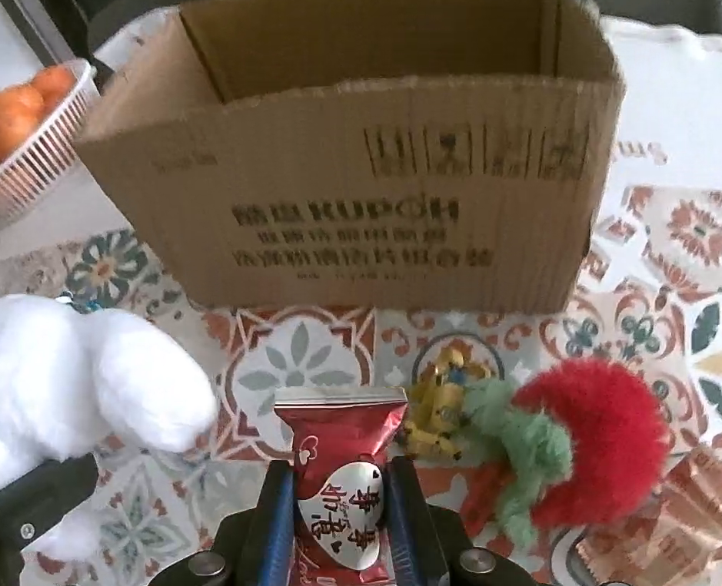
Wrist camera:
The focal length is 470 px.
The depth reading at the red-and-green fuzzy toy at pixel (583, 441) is 6.3 inches.
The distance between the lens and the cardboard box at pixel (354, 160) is 7.0 inches.
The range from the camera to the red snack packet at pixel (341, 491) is 4.1 inches.
